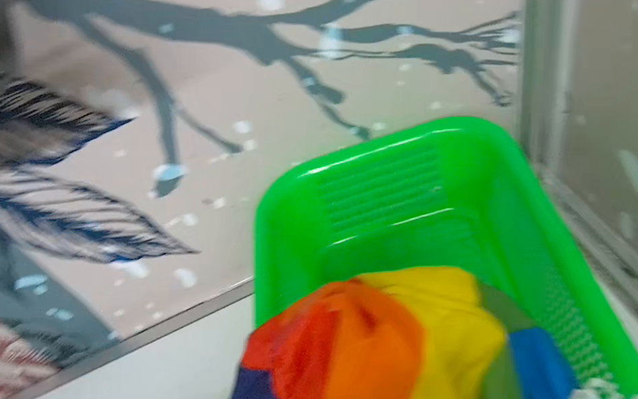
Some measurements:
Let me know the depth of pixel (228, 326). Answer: 0.516 m
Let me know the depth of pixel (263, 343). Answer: 0.291 m
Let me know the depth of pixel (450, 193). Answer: 0.520 m
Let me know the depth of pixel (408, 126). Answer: 0.534 m
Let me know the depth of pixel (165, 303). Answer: 0.574 m
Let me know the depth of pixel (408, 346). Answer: 0.200 m
